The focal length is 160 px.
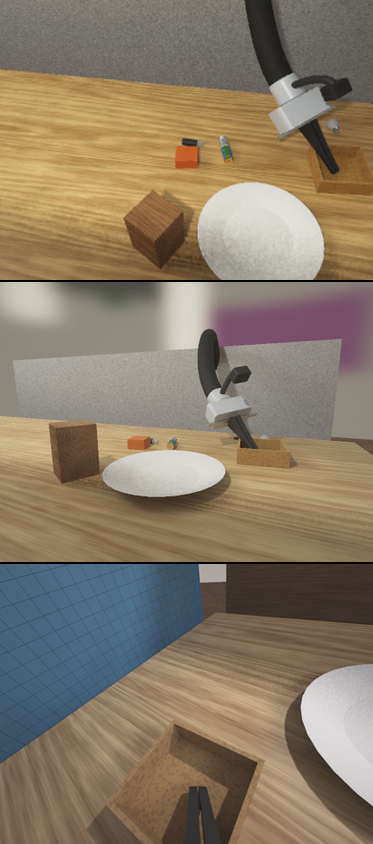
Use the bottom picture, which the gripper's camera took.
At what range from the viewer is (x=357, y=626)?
0.950 ft

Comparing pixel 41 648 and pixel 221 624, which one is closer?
pixel 41 648

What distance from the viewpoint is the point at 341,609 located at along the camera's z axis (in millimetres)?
350

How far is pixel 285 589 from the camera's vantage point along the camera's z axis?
0.388m

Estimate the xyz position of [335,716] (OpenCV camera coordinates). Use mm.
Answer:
(162, 14, 172)

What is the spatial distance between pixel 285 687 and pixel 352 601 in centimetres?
30.7

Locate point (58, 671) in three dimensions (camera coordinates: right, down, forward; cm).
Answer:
(-22.3, -5.7, 27.4)

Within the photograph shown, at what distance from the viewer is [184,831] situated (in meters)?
0.131

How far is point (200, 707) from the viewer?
8.82 inches

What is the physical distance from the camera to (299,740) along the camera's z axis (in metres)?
0.168

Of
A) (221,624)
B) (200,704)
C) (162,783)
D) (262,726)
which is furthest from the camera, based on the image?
(221,624)

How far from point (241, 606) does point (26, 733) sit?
0.601 m

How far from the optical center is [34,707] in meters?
0.268

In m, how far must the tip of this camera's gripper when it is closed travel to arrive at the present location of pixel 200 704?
0.114

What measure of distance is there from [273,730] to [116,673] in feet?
1.080

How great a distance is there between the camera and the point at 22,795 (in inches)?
7.15

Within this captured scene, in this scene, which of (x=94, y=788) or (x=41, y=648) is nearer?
(x=94, y=788)

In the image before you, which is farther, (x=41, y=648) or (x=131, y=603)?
(x=131, y=603)

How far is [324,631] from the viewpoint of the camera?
297 millimetres

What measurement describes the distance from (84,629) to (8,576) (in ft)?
0.320

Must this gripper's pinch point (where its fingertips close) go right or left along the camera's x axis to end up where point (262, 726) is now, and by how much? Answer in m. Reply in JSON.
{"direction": "right", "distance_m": 0.080}

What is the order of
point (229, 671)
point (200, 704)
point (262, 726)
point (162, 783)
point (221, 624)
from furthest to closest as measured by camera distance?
point (221, 624)
point (229, 671)
point (200, 704)
point (262, 726)
point (162, 783)

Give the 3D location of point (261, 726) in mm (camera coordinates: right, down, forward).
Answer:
(90, 27, 187)

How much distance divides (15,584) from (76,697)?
0.582 feet

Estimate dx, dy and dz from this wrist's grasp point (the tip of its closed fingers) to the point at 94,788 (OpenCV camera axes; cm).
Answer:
(-11.1, 1.4, 2.6)

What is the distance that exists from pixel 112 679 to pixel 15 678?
150 millimetres
